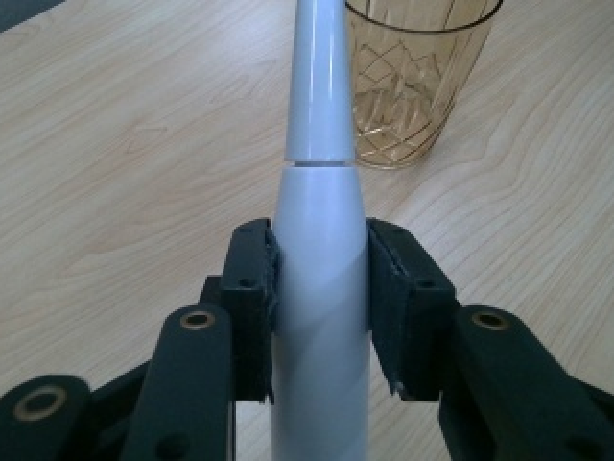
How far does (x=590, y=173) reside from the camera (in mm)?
267

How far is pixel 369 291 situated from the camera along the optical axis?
9.0 centimetres

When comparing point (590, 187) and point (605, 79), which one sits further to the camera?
point (605, 79)

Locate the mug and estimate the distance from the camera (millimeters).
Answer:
(409, 79), 201 millimeters

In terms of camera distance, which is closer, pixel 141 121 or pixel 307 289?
pixel 307 289

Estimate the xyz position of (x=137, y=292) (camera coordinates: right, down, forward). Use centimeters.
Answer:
(-9.6, 3.5, 22.7)

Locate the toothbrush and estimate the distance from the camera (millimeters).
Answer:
[319,279], 83 millimeters

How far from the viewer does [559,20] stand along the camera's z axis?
1.098 ft

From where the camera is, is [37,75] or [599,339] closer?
[599,339]

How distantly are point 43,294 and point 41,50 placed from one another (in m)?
0.21

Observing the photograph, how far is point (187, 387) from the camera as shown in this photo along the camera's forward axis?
0.171 feet

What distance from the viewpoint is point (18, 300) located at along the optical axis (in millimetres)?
223

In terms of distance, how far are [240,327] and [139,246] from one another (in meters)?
0.19

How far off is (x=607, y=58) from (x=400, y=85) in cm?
20.8

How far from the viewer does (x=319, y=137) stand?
3.30 inches

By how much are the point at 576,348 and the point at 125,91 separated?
12.73 inches

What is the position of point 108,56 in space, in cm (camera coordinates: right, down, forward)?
(-15.7, -13.7, 31.5)

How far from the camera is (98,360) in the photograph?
0.688 feet

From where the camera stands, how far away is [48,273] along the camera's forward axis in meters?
0.23
